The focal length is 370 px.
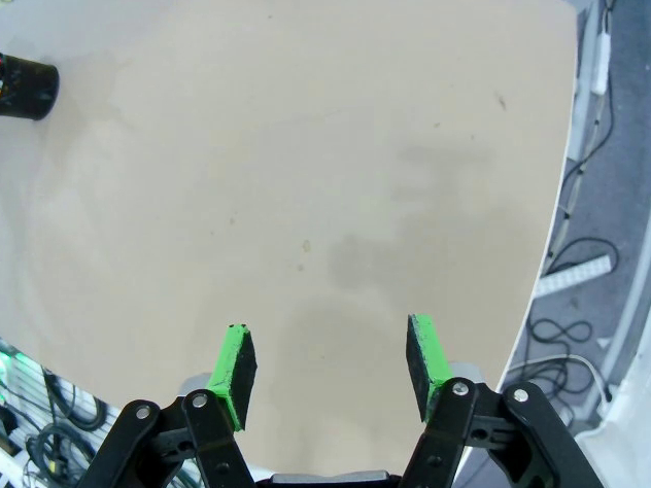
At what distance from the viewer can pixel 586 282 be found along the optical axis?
1149mm

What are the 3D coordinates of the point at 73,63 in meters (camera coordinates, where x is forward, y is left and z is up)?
(0.364, 0.325, 0.237)

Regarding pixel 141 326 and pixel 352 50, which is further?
pixel 141 326

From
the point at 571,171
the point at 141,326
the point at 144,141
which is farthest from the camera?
the point at 571,171

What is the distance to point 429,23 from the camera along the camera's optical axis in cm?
29.9

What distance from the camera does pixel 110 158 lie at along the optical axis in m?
0.371

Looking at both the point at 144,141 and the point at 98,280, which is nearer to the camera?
the point at 144,141

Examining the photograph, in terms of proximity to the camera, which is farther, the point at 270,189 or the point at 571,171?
the point at 571,171

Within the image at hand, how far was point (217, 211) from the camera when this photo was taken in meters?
0.358

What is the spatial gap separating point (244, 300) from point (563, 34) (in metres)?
0.424

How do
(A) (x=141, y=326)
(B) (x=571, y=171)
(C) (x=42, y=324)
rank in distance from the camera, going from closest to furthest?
1. (A) (x=141, y=326)
2. (C) (x=42, y=324)
3. (B) (x=571, y=171)

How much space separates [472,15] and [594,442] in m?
1.580

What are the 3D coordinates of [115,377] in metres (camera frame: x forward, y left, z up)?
(0.416, 0.276, -0.174)

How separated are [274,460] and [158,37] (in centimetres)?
50.9

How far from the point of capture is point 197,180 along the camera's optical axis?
35.7 cm

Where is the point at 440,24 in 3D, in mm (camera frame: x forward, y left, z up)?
(297, -107, 207)

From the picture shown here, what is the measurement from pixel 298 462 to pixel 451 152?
377mm

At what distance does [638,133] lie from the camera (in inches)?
40.64

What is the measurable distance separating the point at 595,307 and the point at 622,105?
2.602 ft

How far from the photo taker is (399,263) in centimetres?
33.7

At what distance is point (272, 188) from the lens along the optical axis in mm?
346

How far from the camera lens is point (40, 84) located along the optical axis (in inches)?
13.48

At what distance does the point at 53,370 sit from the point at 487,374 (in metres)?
0.597
